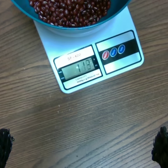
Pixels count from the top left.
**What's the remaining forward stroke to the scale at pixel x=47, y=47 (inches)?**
The scale at pixel x=47, y=47 lies ahead of the gripper tips, along the gripper axis, by 6.8 in.

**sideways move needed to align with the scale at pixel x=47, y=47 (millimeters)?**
To be in line with the scale at pixel x=47, y=47, the fingertips should slide 60 mm left.

